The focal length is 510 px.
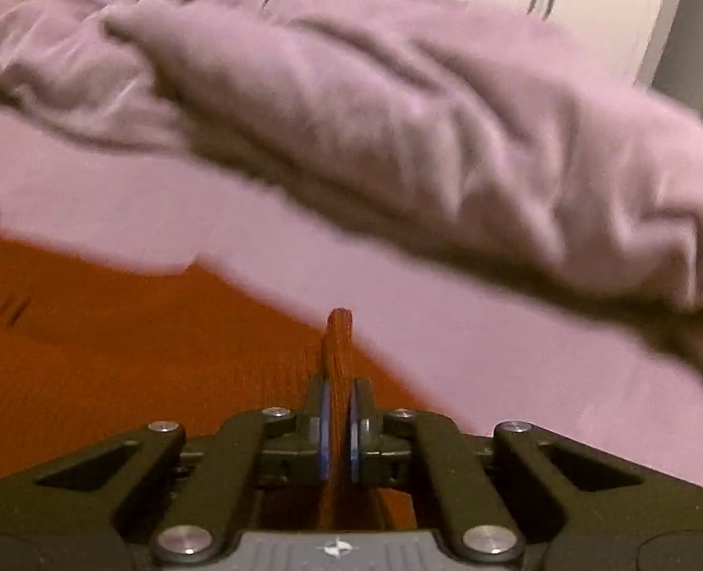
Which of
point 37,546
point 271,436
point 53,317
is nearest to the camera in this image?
point 37,546

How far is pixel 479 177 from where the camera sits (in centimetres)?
35.8

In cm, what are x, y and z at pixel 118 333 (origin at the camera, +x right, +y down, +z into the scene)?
(-12.0, 2.6, 24.5)

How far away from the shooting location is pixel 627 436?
271 millimetres

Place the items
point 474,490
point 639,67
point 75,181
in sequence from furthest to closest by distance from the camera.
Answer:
point 639,67
point 75,181
point 474,490

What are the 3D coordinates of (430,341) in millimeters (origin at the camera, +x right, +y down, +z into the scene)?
(49, 35, 317)

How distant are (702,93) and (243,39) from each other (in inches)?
158.66

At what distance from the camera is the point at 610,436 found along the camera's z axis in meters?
0.27

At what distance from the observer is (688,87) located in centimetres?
307.8

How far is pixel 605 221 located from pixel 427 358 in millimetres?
161

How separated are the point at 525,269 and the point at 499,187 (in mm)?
86

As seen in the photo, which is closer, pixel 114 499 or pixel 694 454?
pixel 114 499

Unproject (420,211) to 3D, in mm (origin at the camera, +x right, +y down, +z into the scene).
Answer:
(53, -56, 387)

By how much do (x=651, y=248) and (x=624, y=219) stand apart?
0.095ft

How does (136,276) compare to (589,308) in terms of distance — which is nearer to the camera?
(136,276)

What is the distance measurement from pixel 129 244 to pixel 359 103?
8.03 inches

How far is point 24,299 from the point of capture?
0.836 feet

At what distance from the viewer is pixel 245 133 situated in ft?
1.47

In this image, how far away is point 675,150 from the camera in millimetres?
327

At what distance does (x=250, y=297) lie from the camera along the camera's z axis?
0.966ft

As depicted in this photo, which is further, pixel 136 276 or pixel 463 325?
pixel 463 325

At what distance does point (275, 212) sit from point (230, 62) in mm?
144

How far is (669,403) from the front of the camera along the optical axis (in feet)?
0.99
